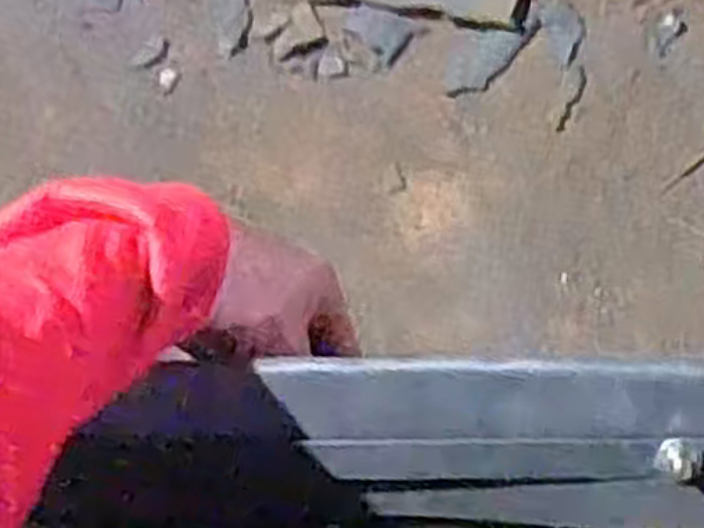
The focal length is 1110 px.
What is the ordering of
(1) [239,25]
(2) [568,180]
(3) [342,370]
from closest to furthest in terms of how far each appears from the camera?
(3) [342,370] < (2) [568,180] < (1) [239,25]

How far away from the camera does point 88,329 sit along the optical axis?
1.204ft

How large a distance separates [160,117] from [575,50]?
0.952ft

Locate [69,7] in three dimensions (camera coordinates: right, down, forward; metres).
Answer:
(-0.195, -0.182, 0.809)

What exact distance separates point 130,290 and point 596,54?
1.474ft

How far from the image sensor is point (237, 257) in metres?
0.43

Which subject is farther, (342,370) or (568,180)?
(568,180)

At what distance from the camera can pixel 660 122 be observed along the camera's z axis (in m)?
0.71

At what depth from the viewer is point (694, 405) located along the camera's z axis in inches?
14.83

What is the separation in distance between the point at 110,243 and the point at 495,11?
1.427ft

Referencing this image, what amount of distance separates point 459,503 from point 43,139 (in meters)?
0.49

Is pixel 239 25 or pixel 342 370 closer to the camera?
pixel 342 370

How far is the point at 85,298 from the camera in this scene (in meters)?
0.37

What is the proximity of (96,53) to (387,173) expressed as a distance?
227mm

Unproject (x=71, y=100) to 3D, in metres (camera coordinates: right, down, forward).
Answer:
(-0.190, -0.114, 0.796)

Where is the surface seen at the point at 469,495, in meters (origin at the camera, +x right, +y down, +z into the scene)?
(0.044, 0.084, 0.404)

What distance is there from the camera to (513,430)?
39.2 centimetres

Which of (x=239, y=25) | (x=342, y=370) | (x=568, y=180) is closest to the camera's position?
(x=342, y=370)

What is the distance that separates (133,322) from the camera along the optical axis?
0.39 metres

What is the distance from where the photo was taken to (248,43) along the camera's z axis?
785 mm

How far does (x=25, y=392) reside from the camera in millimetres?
339

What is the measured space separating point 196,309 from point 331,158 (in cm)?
34.5
